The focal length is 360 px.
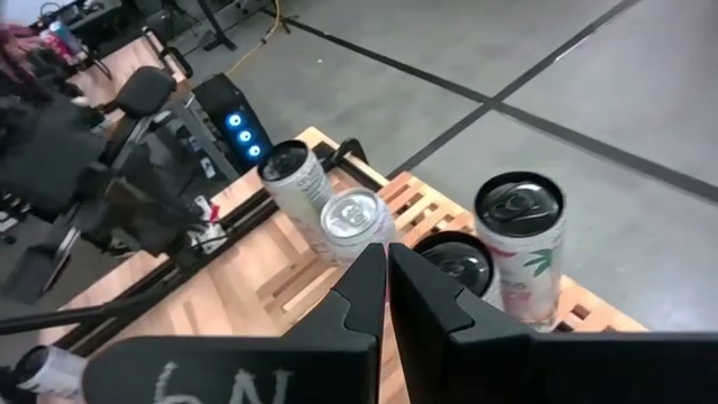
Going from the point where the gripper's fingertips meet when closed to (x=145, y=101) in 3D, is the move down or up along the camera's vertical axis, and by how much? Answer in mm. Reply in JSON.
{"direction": "up", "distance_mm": 89}

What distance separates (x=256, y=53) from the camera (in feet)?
12.121

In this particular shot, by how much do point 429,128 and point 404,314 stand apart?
2.084 m

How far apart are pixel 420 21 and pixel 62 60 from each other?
2.406m

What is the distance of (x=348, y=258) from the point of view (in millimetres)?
317

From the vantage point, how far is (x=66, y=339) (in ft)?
2.346

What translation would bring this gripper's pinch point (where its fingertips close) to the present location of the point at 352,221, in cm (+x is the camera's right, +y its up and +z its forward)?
(-1.3, -0.1, 20.4)

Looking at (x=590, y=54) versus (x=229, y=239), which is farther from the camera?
(x=590, y=54)

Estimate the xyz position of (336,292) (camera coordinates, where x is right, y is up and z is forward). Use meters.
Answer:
(-0.004, -0.018, 0.071)

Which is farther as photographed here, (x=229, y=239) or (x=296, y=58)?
(x=296, y=58)

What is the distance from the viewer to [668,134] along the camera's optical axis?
155.3 cm

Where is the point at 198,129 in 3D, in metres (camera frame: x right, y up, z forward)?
(-0.728, 0.318, 1.673)

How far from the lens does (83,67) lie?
6.100ft

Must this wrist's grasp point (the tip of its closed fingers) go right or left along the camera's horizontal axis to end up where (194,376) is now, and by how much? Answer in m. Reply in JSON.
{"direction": "left", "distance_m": 0.027}

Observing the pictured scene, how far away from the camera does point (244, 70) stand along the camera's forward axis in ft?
11.538

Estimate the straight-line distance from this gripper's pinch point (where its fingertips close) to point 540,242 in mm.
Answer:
150

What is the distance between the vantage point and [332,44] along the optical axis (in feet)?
10.588

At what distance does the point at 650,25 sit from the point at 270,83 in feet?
8.610

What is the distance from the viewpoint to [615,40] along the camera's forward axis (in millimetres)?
2041

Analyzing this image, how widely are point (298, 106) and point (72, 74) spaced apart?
135.0 cm

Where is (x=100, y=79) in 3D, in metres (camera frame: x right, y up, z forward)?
(-1.265, 0.591, 1.783)

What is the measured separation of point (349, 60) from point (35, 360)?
280.4cm

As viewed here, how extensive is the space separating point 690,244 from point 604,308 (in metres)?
1.325

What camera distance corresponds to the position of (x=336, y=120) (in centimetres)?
244.2

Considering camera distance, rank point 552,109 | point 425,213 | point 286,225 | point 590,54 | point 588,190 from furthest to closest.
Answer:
1. point 590,54
2. point 552,109
3. point 588,190
4. point 286,225
5. point 425,213

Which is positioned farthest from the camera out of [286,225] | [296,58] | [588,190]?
[296,58]
